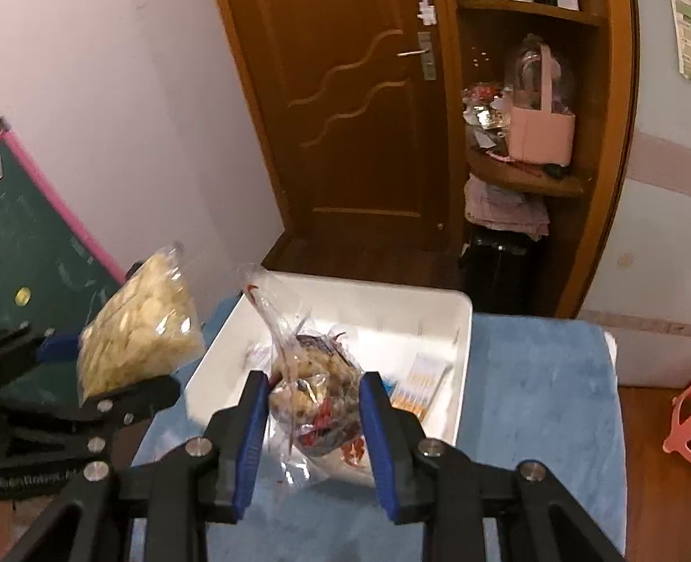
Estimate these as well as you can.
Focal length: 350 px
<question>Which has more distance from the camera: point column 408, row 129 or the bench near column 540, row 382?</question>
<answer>Point column 408, row 129.</answer>
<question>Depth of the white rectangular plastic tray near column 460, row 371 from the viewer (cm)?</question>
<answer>Somewhere near 37.6 cm.</answer>
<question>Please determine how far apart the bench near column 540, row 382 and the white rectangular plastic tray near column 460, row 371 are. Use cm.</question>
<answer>I'd say 14.0 cm.</answer>
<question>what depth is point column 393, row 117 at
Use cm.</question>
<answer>The depth is 128.1 cm.</answer>
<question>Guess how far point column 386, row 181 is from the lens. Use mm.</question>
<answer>It's about 1499 mm away.</answer>
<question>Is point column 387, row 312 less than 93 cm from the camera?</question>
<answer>yes</answer>
